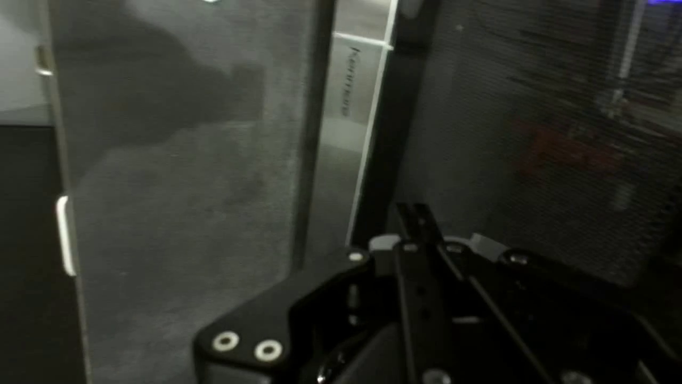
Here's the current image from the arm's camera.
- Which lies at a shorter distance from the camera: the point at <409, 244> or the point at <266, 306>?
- the point at <266, 306>
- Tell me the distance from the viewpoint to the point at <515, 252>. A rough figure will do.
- 5 in
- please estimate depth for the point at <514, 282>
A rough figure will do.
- 4 in
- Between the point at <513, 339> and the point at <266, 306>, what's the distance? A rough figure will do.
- 2 in
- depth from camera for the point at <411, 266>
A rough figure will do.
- 4 in
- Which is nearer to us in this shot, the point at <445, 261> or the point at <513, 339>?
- the point at <513, 339>
